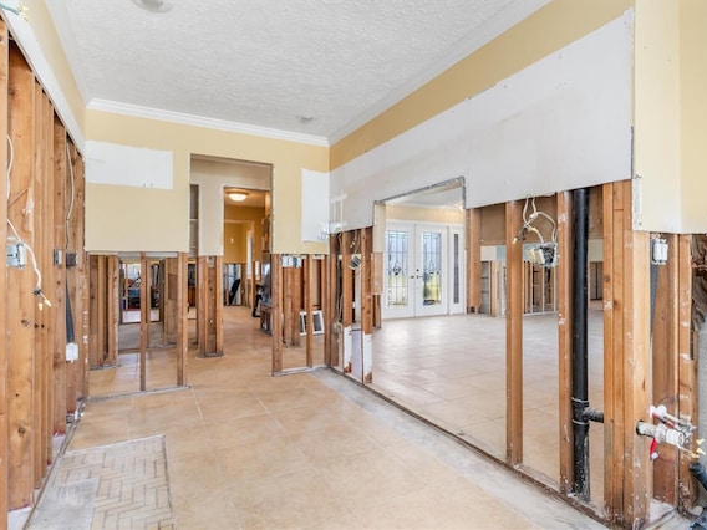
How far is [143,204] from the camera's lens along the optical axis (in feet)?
13.6

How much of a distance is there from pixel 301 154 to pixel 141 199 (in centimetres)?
183

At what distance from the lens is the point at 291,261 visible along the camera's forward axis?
16.0 feet

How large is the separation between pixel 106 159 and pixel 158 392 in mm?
2322

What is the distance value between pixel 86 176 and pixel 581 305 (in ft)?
14.0

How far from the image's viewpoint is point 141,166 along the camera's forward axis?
414 centimetres

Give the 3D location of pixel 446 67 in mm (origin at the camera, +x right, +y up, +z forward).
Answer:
(708, 1500, 3094)

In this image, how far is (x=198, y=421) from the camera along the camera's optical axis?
3.38 metres

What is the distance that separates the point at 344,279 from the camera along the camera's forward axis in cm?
464

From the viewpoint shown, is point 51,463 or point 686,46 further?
point 51,463

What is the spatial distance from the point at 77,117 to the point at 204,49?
4.67 ft

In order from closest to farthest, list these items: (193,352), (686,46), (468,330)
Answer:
(686,46) < (193,352) < (468,330)

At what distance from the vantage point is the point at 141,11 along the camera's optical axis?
8.48ft

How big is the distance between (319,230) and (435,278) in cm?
552

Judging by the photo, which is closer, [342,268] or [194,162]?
[342,268]

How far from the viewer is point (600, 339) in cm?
670

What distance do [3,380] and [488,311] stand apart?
9.74 meters

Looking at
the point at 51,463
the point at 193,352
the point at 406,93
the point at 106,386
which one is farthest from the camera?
the point at 193,352

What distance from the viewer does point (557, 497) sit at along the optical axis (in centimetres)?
219

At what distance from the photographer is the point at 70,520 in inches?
82.6

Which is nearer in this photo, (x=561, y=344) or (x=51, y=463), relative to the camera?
(x=561, y=344)

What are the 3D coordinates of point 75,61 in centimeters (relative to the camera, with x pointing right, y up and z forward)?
(-210, 154, 316)

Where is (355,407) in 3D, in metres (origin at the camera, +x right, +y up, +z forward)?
(0.02, -1.27, 3.66)
